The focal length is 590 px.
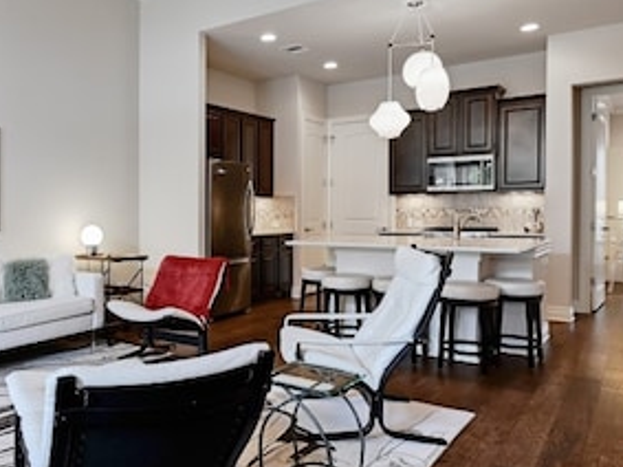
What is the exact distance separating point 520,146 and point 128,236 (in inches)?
186

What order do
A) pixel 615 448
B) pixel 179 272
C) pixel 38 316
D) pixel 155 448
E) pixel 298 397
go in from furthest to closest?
pixel 179 272
pixel 38 316
pixel 615 448
pixel 298 397
pixel 155 448

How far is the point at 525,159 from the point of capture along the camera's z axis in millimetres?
7496

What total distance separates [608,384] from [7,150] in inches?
201

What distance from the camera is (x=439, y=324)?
5346 mm

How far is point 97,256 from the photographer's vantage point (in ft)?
18.2

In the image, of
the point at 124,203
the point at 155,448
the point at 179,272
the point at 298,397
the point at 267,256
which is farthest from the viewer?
the point at 267,256

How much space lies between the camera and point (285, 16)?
560cm

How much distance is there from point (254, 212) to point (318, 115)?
6.92ft

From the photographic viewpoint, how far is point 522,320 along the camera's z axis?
575 centimetres

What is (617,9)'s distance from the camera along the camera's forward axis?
6019mm

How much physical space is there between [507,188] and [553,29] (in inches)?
74.2

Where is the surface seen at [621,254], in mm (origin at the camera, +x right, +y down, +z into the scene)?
(5025, 298, 11160)

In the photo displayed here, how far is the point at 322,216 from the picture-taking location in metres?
8.93

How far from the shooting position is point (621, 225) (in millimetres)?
11178

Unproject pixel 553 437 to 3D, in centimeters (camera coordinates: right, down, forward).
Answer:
(126, 109, 359)

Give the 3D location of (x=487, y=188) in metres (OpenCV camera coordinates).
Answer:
(2.05, -0.58, 7.75)

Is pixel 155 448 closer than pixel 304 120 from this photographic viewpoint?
Yes

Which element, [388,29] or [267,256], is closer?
[388,29]

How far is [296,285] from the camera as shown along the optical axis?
8591 millimetres

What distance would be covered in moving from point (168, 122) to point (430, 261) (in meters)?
3.77

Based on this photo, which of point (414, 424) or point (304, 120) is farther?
point (304, 120)

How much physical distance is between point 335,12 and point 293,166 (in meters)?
3.04
